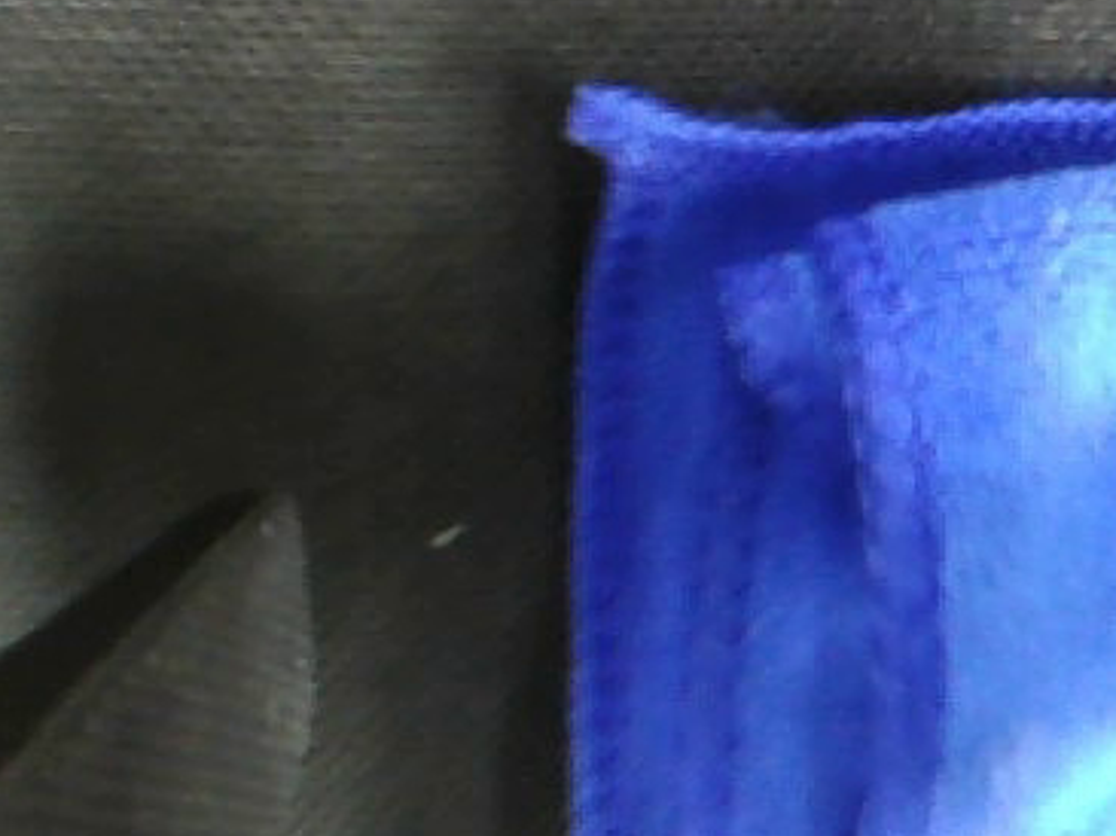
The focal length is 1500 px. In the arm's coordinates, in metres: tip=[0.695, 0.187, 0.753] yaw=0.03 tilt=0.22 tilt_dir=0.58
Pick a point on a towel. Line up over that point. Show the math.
Towel: at (937, 382)
Going straight down, the gripper lands at: (723, 509)
Gap right in the picture ≈ 0.017 m
Gap up in the picture ≈ 0.013 m
Picture right, in the arm's axes = (cos(yaw), sin(yaw)) = (cos(0.03), sin(0.03)) = (1.000, 0.030)
Picture up, in the arm's axes = (-sin(yaw), cos(yaw)) = (-0.030, 1.000)
Move = gap right * picture right + gap up * picture up = 0.017 * (1.000, 0.030) + 0.013 * (-0.030, 1.000) = (0.017, 0.014) m
Target = tip + move = (0.695, 0.187) + (0.017, 0.014) = (0.712, 0.201) m
Distance to move = sqrt(0.017^2 + 0.014^2) = 0.022 m
Already lined up (within 0.02 m)? 0.022 >= 0.02, so no
